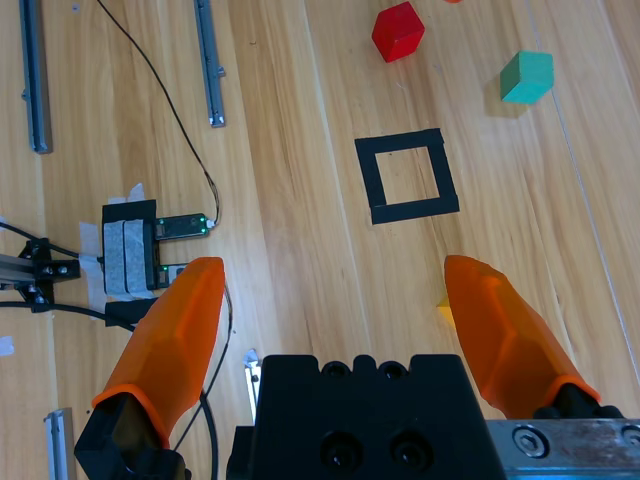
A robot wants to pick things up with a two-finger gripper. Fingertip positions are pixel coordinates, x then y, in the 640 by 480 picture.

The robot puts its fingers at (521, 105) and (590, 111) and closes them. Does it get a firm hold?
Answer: No

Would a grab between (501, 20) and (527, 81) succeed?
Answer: No

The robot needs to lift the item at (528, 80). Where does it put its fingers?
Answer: [[486, 75], [554, 89]]

